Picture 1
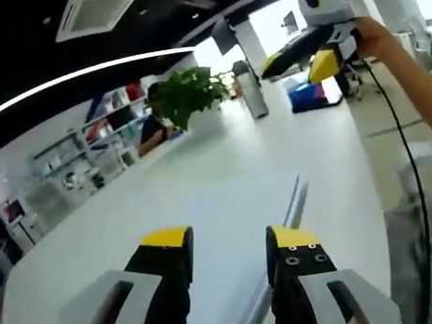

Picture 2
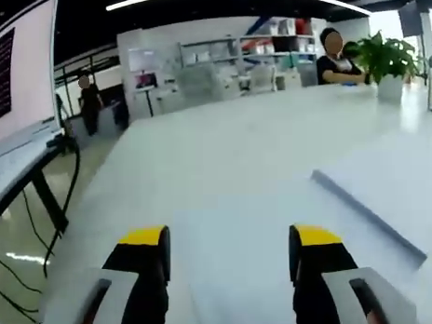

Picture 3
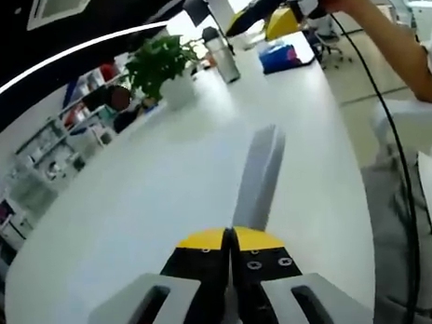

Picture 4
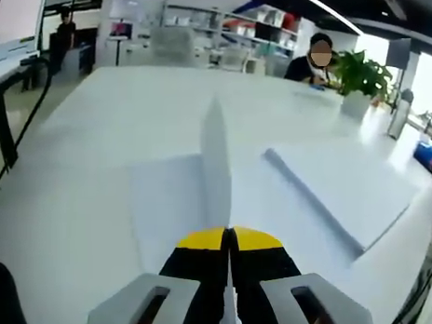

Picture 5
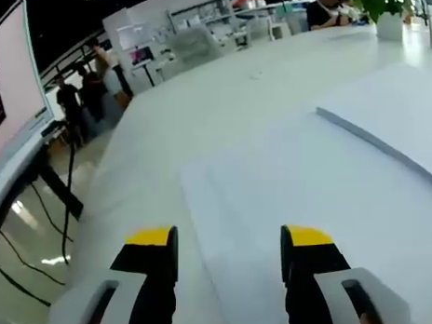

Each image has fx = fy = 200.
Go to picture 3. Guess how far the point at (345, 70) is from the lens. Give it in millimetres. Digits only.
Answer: 2152
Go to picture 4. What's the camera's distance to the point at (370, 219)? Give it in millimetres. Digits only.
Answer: 207
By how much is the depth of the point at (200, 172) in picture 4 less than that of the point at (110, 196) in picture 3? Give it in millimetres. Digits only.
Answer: 146
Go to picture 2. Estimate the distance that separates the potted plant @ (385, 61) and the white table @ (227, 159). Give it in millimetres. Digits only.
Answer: 792
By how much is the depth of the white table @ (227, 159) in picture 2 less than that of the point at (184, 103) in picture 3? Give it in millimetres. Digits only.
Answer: 389
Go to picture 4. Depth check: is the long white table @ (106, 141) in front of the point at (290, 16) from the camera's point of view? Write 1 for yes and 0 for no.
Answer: 1
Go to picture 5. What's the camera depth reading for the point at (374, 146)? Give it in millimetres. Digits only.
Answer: 171
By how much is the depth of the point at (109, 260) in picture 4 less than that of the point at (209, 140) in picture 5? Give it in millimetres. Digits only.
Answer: 177
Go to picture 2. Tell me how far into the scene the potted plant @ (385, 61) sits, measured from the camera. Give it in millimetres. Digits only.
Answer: 504
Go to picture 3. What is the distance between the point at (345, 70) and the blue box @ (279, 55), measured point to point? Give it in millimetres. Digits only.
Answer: 2477
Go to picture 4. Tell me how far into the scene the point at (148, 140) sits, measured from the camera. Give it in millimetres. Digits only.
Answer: 311
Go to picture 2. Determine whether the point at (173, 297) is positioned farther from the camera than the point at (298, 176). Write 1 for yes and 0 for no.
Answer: 0
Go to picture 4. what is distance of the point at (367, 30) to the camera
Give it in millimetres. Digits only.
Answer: 3472
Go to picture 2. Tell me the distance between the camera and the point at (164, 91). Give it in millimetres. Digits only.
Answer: 2765
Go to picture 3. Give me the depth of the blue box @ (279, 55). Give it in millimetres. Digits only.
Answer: 565
